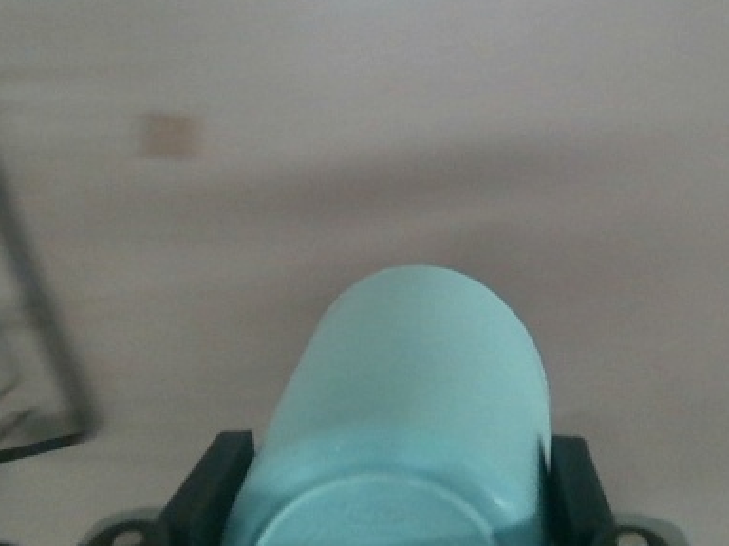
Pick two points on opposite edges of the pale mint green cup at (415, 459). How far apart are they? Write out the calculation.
Actual size ~ 5.5 cm
Endpoints: (257, 459), (545, 459)
Apparent size = 545 - 257 = 288 px
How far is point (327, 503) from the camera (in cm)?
12.1
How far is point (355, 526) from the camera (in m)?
0.121
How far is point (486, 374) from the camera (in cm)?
15.4
